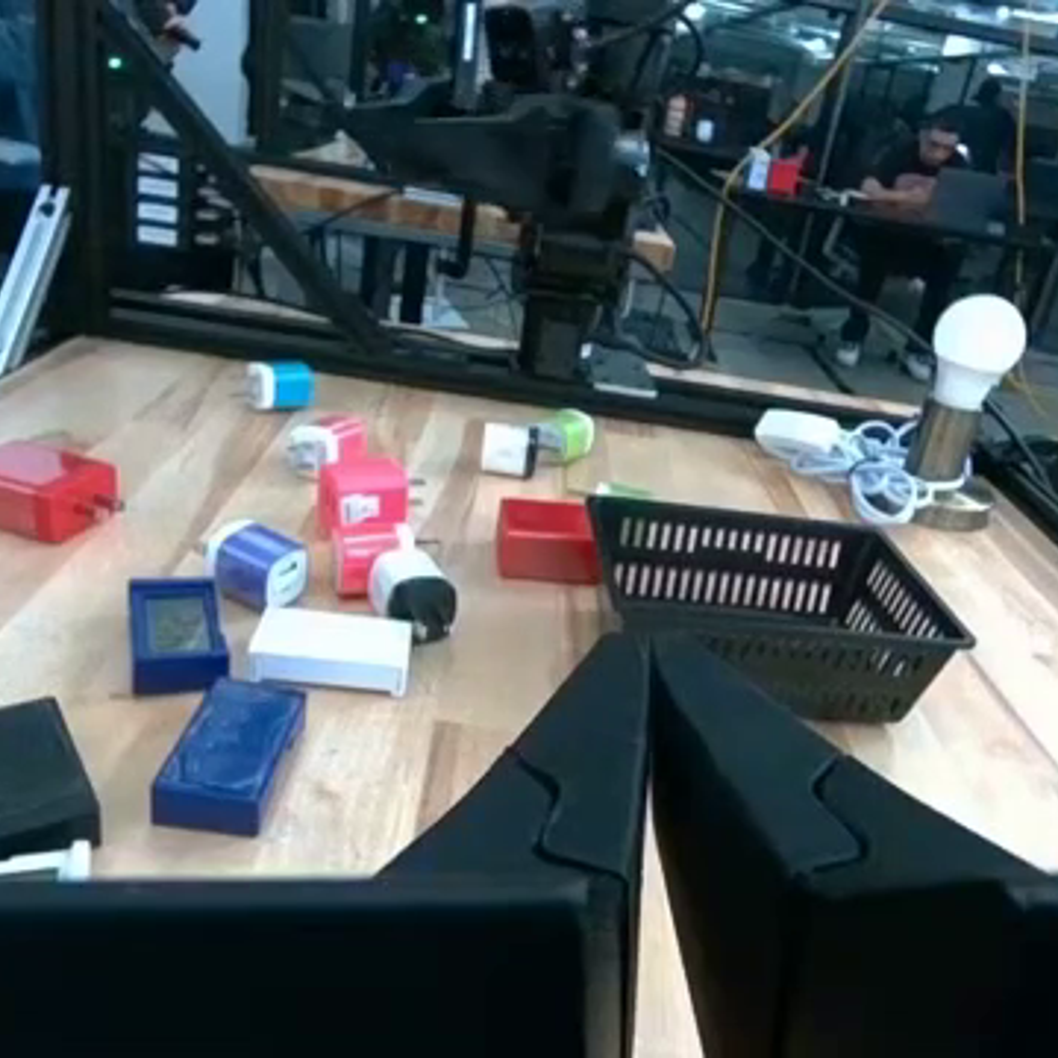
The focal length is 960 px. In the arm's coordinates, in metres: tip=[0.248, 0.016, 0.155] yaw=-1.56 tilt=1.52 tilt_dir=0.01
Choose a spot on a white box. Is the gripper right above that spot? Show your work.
White box: at (321, 648)
Spot straight below the gripper: below the image
Gap right in the image: about -0.095 m
Gap up in the image: about 0.238 m
Image right, in the arm's axes = (cos(yaw), sin(yaw)) = (cos(-1.56), sin(-1.56)) = (0.011, -1.000)
Image up, in the arm's axes = (-sin(yaw), cos(yaw)) = (1.000, 0.011)
Move = gap right * image right + gap up * image up = -0.095 * (0.011, -1.000) + 0.238 * (1.000, 0.011) = (0.237, 0.098) m
Target = tip + move = (0.248, 0.016) + (0.237, 0.098) = (0.485, 0.114) m
Distance to move = sqrt(0.237^2 + 0.098^2) = 0.256 m
Lined up (within 0.02 m)? 0.256 >= 0.02, so no
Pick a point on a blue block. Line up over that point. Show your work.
Blue block: at (210, 794)
Spot straight below the gripper: below the image
Gap right in the image: about -0.107 m
Gap up in the image: about 0.148 m
Image right, in the arm's axes = (cos(yaw), sin(yaw)) = (cos(-1.56), sin(-1.56)) = (0.011, -1.000)
Image up, in the arm's axes = (-sin(yaw), cos(yaw)) = (1.000, 0.011)
Move = gap right * image right + gap up * image up = -0.107 * (0.011, -1.000) + 0.148 * (1.000, 0.011) = (0.147, 0.109) m
Target = tip + move = (0.248, 0.016) + (0.147, 0.109) = (0.395, 0.125) m
Distance to move = sqrt(0.147^2 + 0.109^2) = 0.183 m
Lined up before the move (within 0.02 m)? 0.183 >= 0.02, so no
